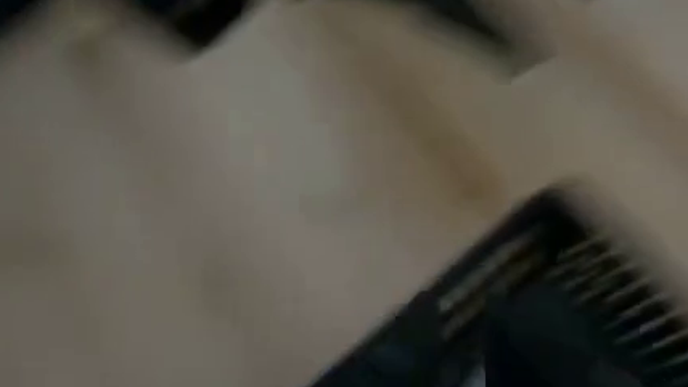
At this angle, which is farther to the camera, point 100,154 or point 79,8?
point 79,8

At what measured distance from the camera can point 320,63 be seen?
275 millimetres

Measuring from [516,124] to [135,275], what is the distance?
19.5 centimetres

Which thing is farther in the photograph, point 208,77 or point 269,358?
point 208,77

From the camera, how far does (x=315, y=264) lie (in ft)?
0.787

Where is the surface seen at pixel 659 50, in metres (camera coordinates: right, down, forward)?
(0.143, -0.065, 0.223)

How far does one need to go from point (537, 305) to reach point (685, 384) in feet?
0.197

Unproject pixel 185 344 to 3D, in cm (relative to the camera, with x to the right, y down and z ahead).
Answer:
(-7.1, 6.9, 24.6)

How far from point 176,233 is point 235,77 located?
87 mm

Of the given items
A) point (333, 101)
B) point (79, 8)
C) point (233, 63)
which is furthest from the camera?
point (79, 8)

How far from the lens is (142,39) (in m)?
0.318

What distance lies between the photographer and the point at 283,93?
0.905 ft

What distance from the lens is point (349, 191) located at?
247mm

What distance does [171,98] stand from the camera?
0.972 feet

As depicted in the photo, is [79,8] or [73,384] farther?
[79,8]

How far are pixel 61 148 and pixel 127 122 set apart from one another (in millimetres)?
40

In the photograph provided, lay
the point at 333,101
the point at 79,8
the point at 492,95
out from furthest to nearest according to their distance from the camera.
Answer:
the point at 79,8 > the point at 333,101 > the point at 492,95

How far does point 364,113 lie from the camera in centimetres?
25.8

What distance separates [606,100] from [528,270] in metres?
0.089

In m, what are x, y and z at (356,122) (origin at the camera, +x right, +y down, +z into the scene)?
(0.007, -0.034, 0.258)

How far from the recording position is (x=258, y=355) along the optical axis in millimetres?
234

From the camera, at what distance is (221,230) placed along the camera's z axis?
26.1 centimetres

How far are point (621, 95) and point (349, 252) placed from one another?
0.462ft
